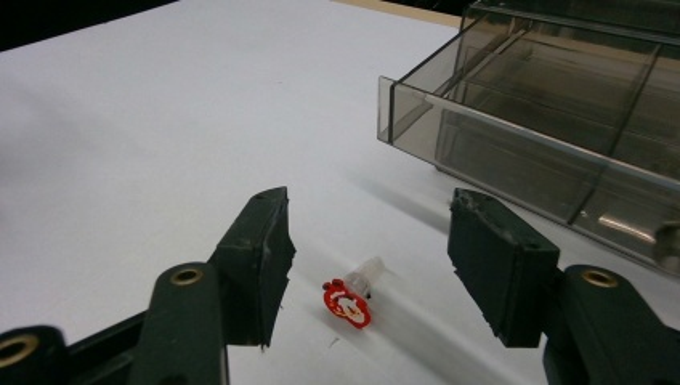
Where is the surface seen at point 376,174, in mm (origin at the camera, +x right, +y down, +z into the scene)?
(25, -12, 240)

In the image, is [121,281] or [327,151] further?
[327,151]

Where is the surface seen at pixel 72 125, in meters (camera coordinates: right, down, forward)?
(-0.231, -0.057, 0.299)

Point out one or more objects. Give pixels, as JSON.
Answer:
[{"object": "box", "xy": [562, 121]}]

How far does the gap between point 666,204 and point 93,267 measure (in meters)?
0.250

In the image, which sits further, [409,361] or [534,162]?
[409,361]

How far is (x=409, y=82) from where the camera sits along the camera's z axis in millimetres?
140

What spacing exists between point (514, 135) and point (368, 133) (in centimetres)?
16.9

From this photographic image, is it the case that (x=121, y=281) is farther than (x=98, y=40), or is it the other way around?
(x=98, y=40)

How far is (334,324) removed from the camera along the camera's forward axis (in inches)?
6.52

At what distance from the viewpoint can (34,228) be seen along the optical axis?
0.710 ft

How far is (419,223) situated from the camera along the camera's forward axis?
0.681 feet

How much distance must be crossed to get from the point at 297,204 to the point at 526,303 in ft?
0.549

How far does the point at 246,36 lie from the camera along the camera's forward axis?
1.411ft

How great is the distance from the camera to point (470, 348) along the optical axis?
0.508 feet

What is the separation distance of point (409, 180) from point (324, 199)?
59 millimetres

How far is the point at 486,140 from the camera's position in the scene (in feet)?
0.382

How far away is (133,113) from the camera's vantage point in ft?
1.021
